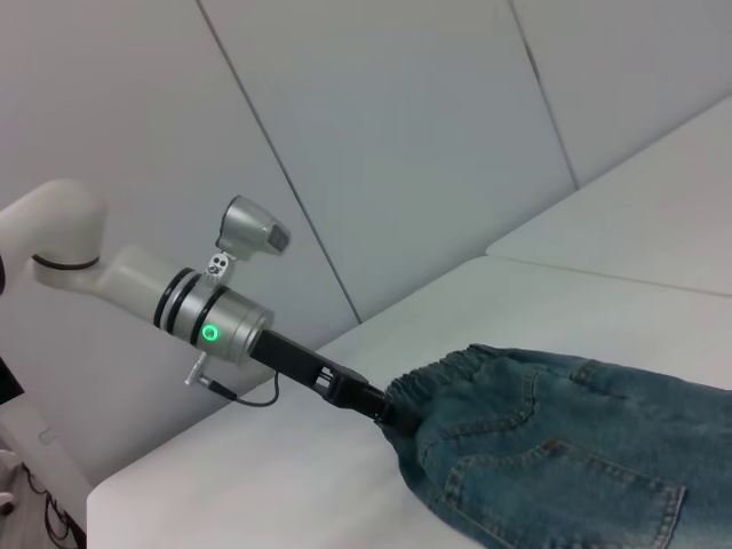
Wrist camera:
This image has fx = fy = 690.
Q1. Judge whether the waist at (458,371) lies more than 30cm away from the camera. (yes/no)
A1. Yes.

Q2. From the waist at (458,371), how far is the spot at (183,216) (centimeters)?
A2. 40.7cm.

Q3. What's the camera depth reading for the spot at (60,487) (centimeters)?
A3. 183.5cm.

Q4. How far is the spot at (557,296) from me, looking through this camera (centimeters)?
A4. 75.3cm.

